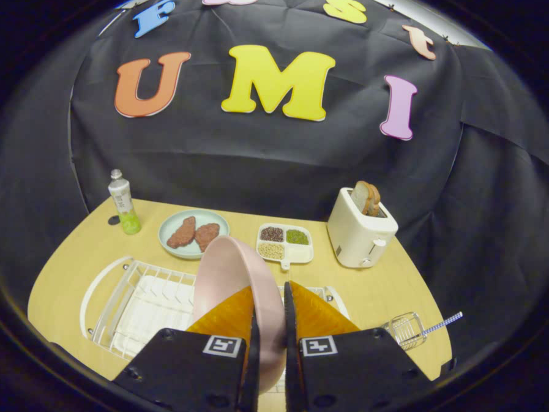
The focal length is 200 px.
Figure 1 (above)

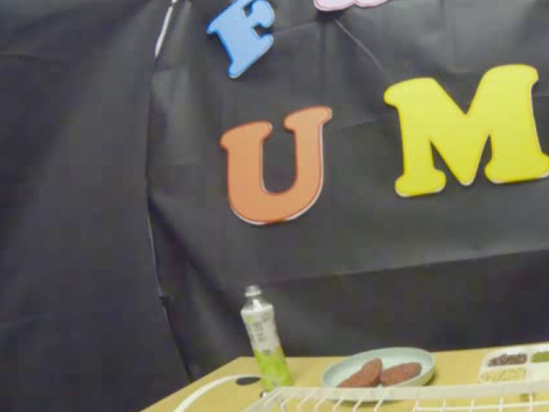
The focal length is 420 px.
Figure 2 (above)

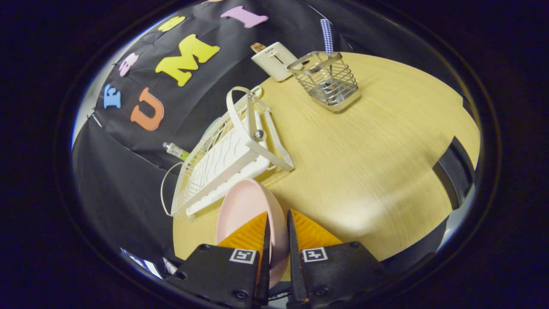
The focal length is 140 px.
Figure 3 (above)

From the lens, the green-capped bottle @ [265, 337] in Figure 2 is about 752 millimeters away.
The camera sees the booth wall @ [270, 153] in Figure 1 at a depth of 662 millimeters.
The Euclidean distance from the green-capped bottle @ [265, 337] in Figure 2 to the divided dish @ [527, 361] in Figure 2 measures 472 millimeters.
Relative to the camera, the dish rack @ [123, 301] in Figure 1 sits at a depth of 274 millimeters.
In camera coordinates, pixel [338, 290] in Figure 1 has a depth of 423 millimeters.
